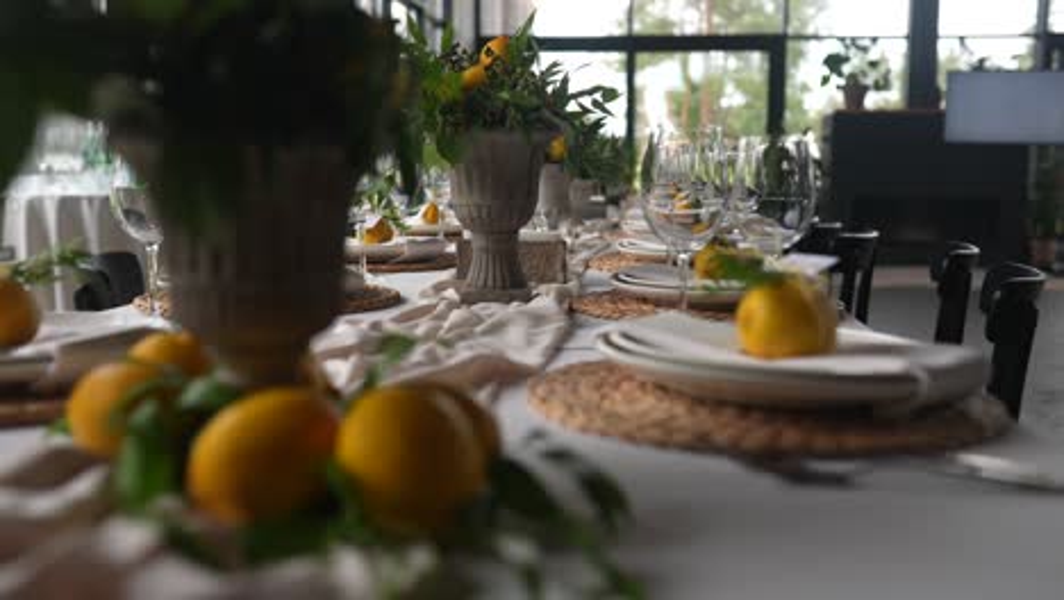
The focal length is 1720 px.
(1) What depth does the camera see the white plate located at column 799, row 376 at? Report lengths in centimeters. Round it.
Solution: 136
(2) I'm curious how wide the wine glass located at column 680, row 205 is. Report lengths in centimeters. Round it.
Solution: 9
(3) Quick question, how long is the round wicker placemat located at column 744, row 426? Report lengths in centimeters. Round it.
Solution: 38
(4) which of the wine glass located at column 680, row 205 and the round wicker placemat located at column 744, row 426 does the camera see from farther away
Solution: wine glass
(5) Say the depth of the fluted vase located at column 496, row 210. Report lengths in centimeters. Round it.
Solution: 216
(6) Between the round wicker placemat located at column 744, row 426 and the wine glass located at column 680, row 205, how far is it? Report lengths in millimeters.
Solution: 597
